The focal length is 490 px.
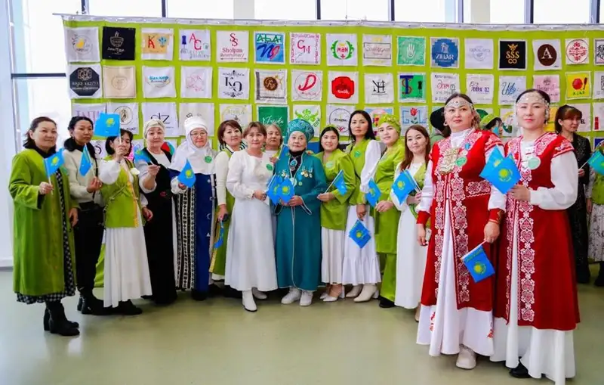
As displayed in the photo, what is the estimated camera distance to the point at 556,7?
6.09m

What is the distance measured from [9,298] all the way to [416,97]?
4.39m

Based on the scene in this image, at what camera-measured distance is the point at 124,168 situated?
147 inches

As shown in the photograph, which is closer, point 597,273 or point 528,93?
point 528,93

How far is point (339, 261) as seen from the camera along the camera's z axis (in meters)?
4.11

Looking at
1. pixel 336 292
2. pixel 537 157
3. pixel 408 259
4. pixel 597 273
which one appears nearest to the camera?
pixel 537 157

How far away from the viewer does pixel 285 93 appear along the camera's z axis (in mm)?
5059

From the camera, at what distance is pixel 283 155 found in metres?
4.04

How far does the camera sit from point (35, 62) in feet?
18.1

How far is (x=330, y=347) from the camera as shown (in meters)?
3.13

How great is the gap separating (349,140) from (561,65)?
8.09 feet

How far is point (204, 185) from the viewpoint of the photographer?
162 inches

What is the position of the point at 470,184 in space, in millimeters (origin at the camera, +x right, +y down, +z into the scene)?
(920, -41, 2668)

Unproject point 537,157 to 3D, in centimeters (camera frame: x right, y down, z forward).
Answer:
(119, -18, 248)

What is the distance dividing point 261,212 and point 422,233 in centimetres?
142

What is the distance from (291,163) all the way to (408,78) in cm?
196

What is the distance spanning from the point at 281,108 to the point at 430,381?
10.5 ft

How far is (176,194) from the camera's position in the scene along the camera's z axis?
13.4 feet

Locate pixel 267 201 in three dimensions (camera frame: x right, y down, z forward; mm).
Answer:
(-275, 72, 3914)

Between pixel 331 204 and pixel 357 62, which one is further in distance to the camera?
pixel 357 62

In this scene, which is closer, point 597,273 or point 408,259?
point 408,259

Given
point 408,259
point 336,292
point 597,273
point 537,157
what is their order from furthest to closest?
point 597,273 → point 336,292 → point 408,259 → point 537,157

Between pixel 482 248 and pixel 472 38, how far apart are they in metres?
3.40
